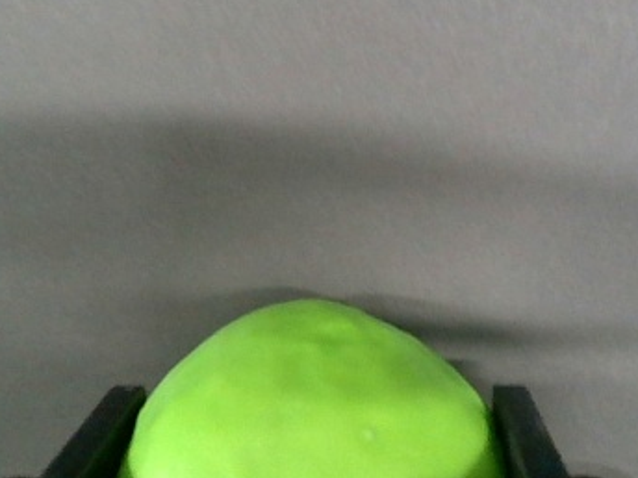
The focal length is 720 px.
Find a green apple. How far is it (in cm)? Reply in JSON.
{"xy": [312, 464], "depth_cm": 10.9}
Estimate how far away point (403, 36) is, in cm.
15.5
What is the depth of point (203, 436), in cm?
11.4
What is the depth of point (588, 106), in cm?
15.6
